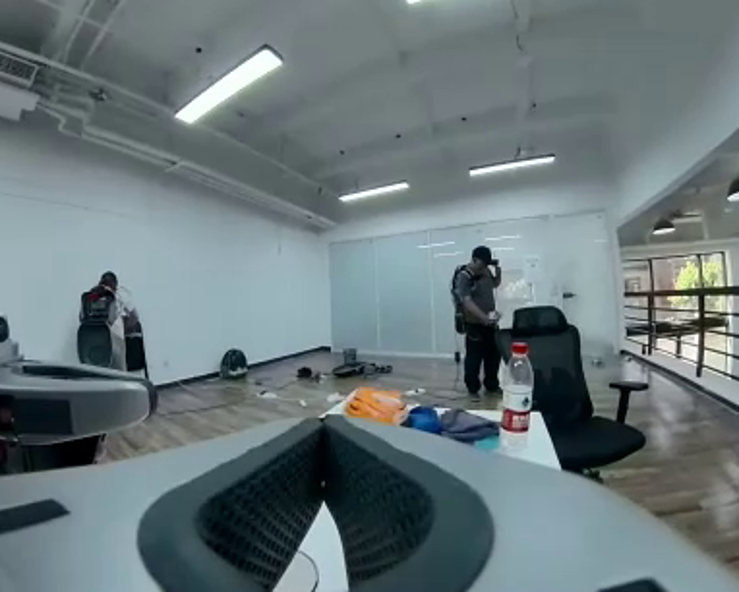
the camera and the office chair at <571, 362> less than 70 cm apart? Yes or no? No.
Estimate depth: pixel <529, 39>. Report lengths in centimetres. Relative to the camera, pixel <529, 39> sits at a depth of 248.7 cm.
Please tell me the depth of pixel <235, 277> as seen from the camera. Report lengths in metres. In this image, the depth of pixel <235, 277> is roughly 4.327 m.
